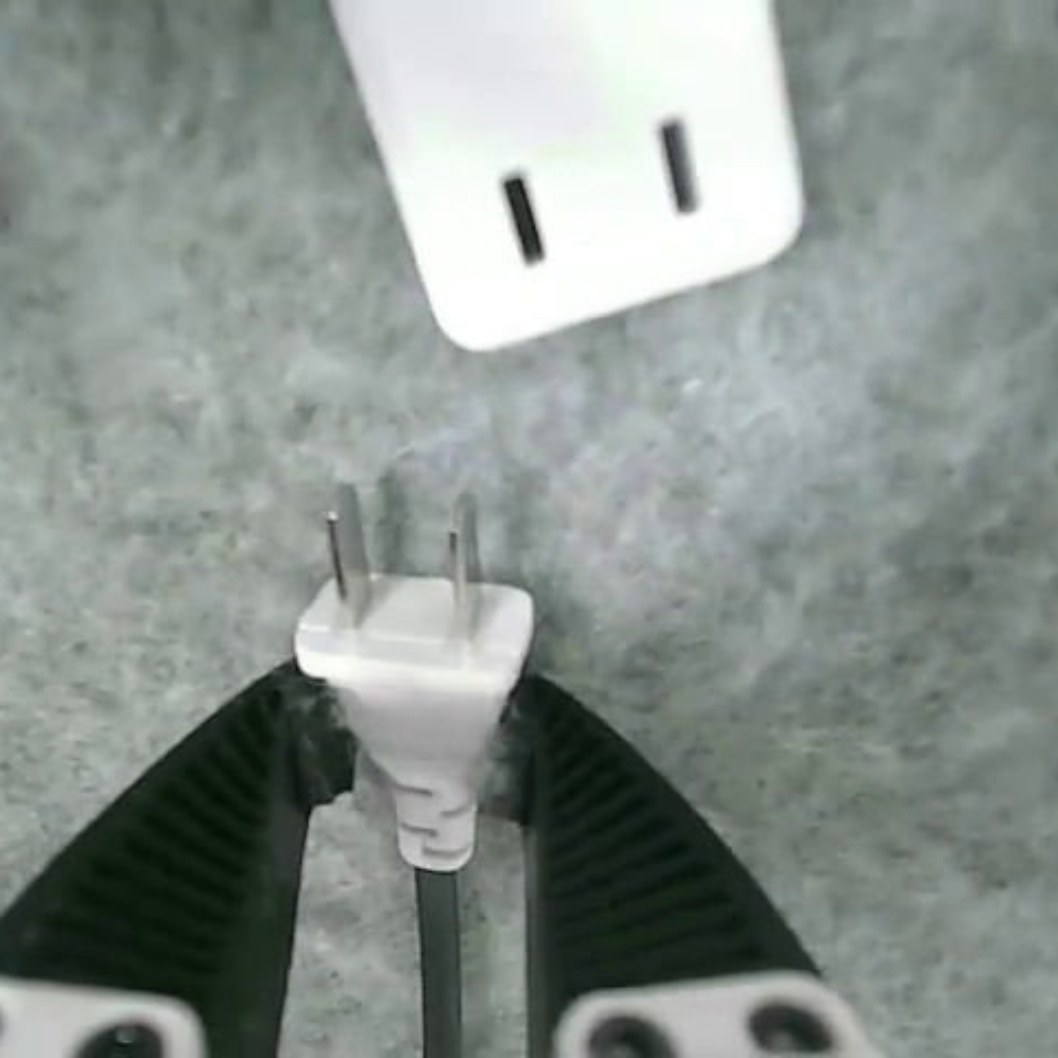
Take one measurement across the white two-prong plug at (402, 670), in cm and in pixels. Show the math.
Real span ≈ 2.3 cm
Edges: (296, 641), (506, 700)
Apparent span = √((506 − 296)² + (700 − 641)²) = 218 px
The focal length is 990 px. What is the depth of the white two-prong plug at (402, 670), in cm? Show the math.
Depth = focal length × real span / apparent span = 990 × 2.3 / 218 = 10.4 cm
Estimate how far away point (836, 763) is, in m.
0.122
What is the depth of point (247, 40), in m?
0.088
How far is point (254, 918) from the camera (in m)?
0.087
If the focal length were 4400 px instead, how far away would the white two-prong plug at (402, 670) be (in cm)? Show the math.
Depth = focal length × real span / apparent span = 4400 × 2.3 / 218 = 46.4 cm
